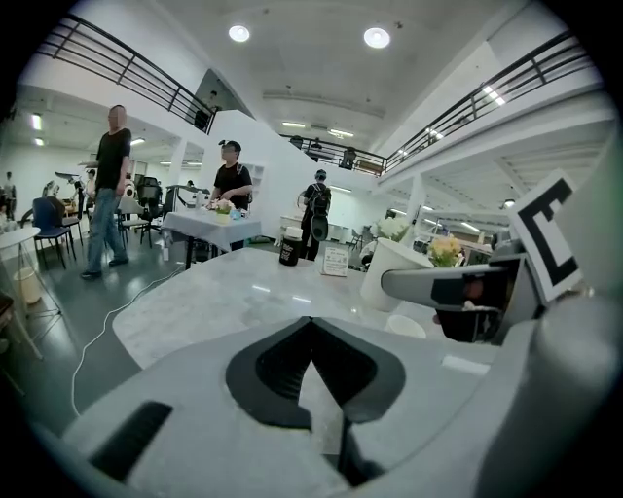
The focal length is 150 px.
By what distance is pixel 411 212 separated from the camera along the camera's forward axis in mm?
2708

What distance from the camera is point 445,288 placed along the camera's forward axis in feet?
0.27

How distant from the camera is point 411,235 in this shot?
2.75 meters

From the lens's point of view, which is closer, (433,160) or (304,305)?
(304,305)

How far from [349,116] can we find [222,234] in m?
6.86

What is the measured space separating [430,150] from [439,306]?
3.53m

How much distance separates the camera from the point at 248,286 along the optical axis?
0.40 meters

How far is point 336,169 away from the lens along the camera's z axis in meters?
4.87

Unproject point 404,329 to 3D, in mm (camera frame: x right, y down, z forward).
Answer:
(171, 155, 223)

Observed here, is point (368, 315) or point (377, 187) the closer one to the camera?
point (368, 315)

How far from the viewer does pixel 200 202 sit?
1176mm

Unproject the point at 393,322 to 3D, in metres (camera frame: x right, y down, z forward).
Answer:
(0.152, 0.143, 0.233)

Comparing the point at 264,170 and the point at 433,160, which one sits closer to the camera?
the point at 433,160

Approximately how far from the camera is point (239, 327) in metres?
0.25

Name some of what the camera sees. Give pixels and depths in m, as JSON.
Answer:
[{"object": "held cup", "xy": [375, 278], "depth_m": 0.148}]

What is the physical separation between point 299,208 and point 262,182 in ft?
3.77

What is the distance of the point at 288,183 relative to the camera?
11.490 ft

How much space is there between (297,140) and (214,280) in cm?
594.3
